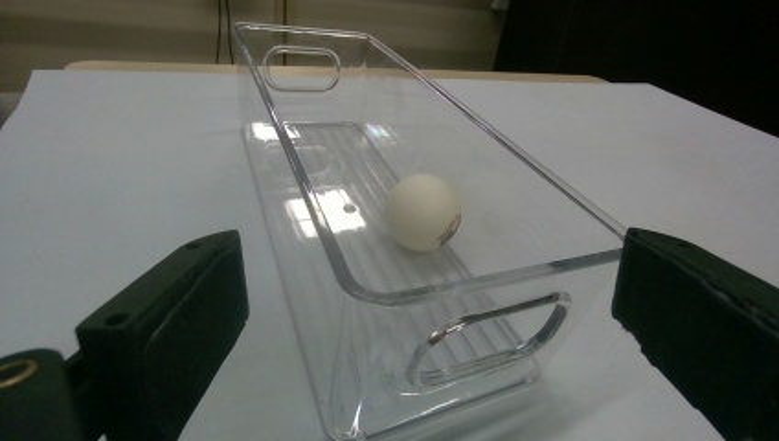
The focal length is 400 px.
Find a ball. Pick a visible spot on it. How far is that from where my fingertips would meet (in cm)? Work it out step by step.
Where the fingertips would meet: at (423, 247), depth: about 11.4 cm
Ball: at (423, 214), depth: about 19.6 cm
Forward = object depth - fingertip depth = 19.6 - 11.4 = 8.2 cm
Right of the fingertips: about 0.7 cm
Down from the fingertips: about -1.1 cm
Total distance = sqrt(forward^2 + right^2 + down^2) = sqrt(8.2^2 + 0.7^2 + (-1.1)^2) = 8.3 cm
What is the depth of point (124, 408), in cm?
5.8
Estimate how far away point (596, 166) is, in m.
0.360
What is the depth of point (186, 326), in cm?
6.7
